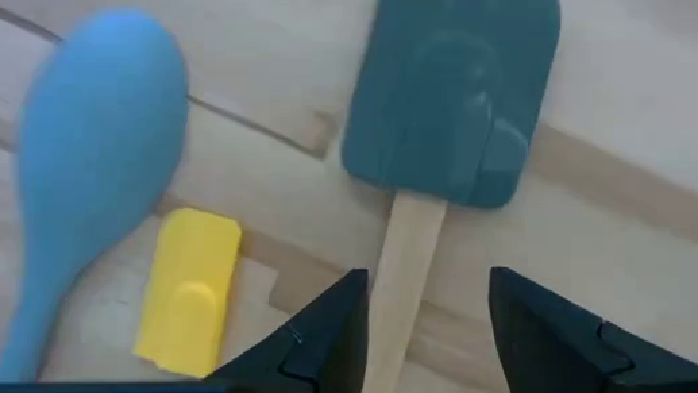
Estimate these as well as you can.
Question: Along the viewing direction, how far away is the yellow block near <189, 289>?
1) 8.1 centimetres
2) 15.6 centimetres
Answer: 2

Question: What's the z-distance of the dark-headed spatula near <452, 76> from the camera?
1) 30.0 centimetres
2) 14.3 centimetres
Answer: 2

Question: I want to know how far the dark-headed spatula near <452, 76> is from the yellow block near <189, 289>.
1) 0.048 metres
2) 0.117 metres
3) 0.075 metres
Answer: 2

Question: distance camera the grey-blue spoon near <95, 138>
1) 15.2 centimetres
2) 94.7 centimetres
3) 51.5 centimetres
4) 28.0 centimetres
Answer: 1

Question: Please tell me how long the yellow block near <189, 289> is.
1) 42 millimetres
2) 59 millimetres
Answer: 2

